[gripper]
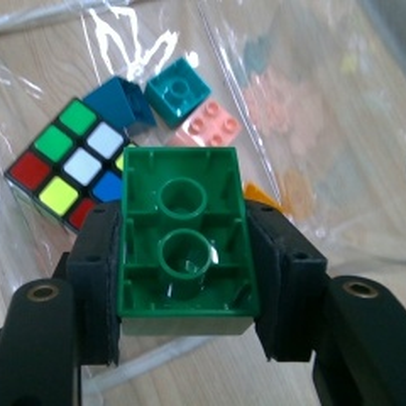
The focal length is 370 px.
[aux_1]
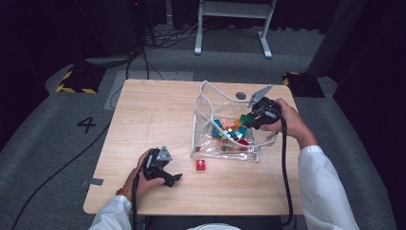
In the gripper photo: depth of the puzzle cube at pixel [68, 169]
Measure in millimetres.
183 mm.
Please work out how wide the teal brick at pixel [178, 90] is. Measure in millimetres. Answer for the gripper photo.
36 mm.
